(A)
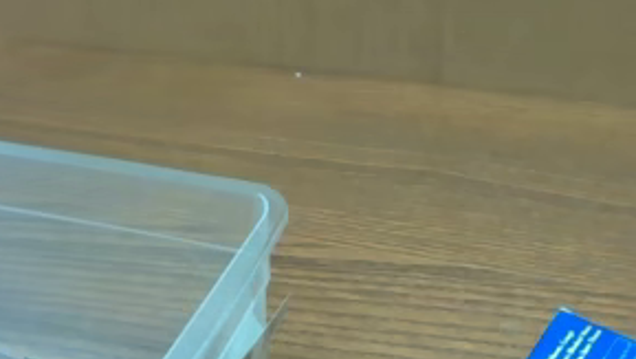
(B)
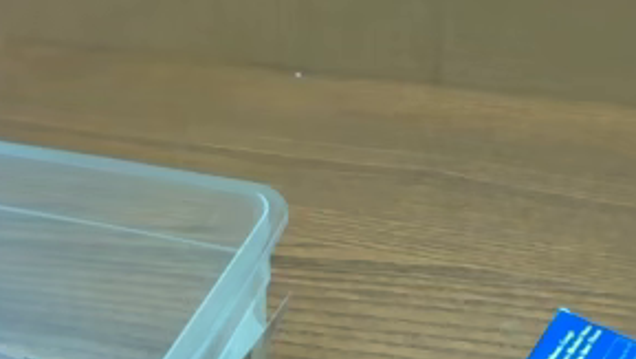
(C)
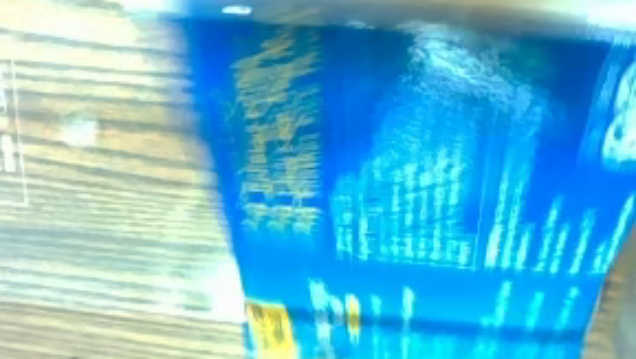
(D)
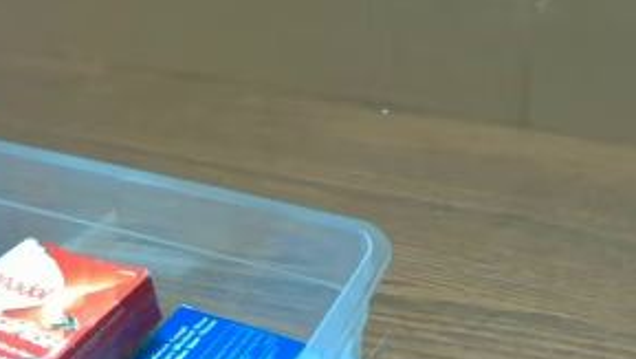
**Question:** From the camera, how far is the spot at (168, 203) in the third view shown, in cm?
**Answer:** Approximately 21.1cm

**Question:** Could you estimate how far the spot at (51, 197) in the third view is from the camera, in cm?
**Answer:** Approximately 21.7cm

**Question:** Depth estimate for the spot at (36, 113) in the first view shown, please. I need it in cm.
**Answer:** Approximately 60.3cm

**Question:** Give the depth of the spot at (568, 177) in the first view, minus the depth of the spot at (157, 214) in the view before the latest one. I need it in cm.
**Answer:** 27.8cm

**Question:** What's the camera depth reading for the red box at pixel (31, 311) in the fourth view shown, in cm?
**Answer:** Approximately 29.6cm

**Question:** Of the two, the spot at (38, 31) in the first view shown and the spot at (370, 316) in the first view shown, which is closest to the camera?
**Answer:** The spot at (370, 316) in the first view shown

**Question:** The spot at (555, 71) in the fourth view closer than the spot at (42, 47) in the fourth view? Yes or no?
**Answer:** Yes

